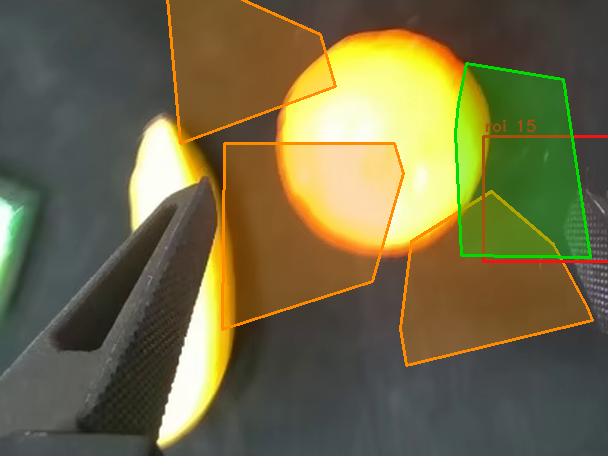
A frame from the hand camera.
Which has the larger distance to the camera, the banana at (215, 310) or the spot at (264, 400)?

the spot at (264, 400)

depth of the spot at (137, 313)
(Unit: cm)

9.1 cm

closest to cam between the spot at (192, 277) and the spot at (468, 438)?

the spot at (192, 277)

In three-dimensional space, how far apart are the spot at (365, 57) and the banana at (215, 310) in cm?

13.4 cm

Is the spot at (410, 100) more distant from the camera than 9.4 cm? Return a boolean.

true

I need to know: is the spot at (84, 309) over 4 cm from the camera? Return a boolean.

true

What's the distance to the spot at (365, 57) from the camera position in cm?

14.1 cm

